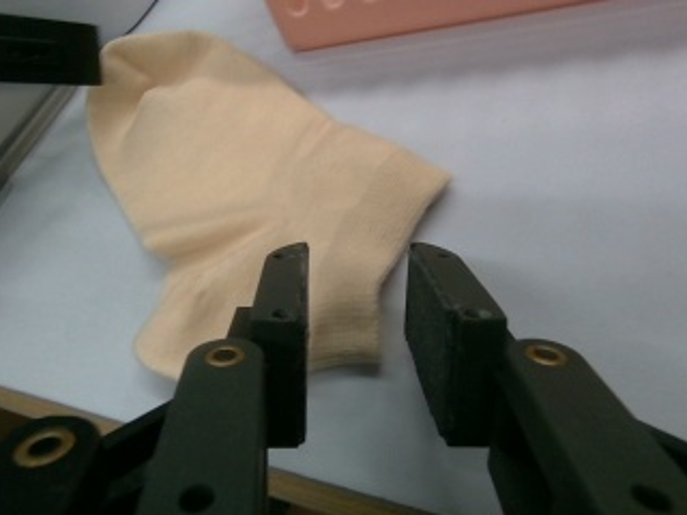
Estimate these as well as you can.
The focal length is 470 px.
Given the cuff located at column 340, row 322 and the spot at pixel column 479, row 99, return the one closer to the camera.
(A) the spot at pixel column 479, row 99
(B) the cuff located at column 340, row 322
(B)
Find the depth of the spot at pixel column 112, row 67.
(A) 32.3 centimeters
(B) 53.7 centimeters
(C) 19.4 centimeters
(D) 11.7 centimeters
(C)
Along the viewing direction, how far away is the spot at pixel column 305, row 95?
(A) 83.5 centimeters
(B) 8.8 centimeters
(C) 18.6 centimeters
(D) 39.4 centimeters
(C)
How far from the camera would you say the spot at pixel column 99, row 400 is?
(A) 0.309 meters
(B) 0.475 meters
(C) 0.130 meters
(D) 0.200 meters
(C)
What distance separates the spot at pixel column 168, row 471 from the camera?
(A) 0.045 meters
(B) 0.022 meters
(A)
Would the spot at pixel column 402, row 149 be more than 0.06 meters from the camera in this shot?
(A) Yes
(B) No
(A)
